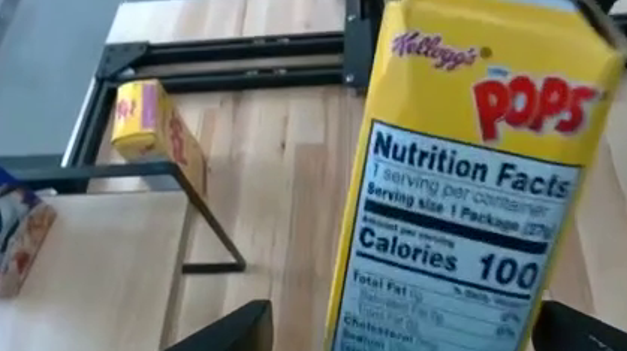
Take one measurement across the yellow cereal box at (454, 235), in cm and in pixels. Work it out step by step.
True span ≈ 3.8 cm
Endpoints: (344, 215), (552, 254)
Apparent span = √((552 − 344)² + (254 − 215)²) = 212 px
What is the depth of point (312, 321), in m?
0.467
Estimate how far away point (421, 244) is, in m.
0.089
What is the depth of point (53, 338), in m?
0.321
